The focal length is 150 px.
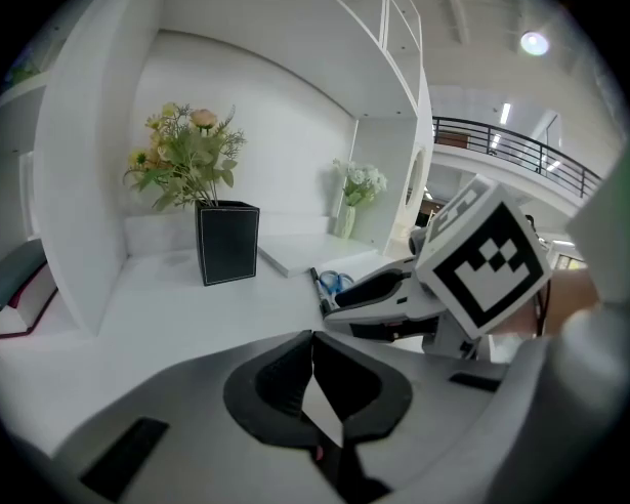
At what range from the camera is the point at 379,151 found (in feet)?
1.608

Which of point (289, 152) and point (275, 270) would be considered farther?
point (289, 152)

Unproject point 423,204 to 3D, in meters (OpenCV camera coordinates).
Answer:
(3.247, -1.436, 4.008)

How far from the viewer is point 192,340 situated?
0.121 meters

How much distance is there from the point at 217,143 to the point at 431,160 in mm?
4488

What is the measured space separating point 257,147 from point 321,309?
0.402m

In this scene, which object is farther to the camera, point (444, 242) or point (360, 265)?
point (360, 265)

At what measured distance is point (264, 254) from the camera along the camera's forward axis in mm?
331

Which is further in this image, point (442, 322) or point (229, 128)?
point (229, 128)

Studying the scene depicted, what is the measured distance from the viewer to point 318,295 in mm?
248

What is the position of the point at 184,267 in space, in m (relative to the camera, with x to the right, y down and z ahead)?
(-0.234, 0.028, 0.228)

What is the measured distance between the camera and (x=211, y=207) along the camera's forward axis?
6.79 inches

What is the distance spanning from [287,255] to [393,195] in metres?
0.420

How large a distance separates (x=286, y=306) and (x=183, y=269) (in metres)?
0.198

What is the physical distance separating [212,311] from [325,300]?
0.155 meters

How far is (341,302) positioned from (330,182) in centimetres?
50.0

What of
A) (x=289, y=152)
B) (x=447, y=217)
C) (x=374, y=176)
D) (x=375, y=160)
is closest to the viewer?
(x=447, y=217)

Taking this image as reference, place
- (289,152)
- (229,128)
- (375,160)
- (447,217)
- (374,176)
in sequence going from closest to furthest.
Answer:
(447,217)
(229,128)
(289,152)
(374,176)
(375,160)

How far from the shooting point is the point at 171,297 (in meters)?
0.161

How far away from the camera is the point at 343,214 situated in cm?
57.3

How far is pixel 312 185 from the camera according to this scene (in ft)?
1.687

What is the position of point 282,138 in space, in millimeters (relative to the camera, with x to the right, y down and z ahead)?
(-89, -316, 371)

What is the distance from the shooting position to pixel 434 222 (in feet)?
0.361
